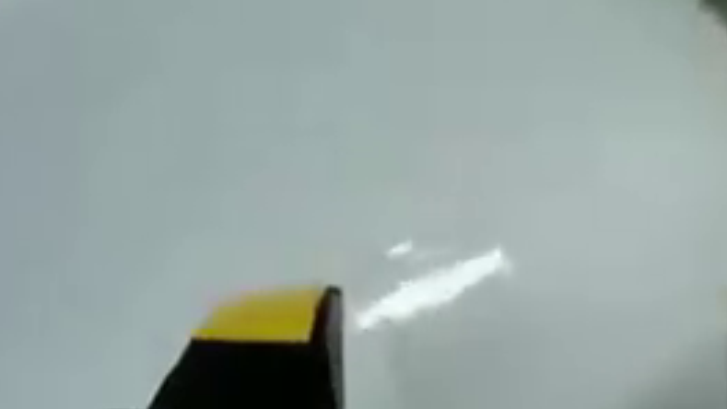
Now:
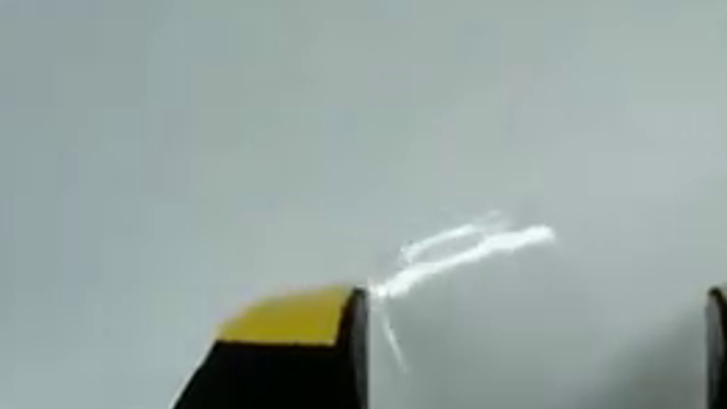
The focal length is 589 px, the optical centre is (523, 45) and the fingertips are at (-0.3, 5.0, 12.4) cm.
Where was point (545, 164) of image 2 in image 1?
[491, 199]
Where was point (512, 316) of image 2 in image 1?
[476, 334]
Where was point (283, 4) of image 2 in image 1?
[248, 66]
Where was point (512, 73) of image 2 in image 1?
[456, 121]
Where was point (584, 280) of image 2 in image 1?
[542, 302]
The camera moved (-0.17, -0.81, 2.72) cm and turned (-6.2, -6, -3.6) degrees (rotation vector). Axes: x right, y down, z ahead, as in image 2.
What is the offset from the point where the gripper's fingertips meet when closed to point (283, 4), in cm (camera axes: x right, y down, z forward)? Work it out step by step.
Same point in image 1: (248, 66)
Lens distortion: too large to triangulate
Estimated depth: about 18.1 cm
Right of the camera: about -7.8 cm
Down from the camera: about -1.3 cm
From the fingertips = (right, down, depth) - fingertips = (-7.8, -1.3, 18.1) - (-0.3, 5.0, 12.4) = (-7.5, -6.3, 5.7) cm
Would the fingertips close on that exact spot? no
